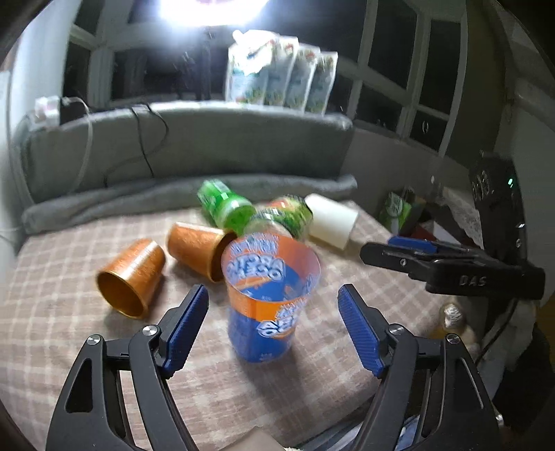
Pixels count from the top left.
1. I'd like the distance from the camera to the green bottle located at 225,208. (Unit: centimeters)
32.0 cm.
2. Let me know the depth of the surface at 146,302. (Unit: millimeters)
192 mm.
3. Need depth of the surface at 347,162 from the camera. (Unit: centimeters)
57.1 cm.
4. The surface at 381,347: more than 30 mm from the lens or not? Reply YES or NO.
YES.
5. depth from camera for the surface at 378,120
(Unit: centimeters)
144.9 cm.
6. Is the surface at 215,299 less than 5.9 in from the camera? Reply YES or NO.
NO.
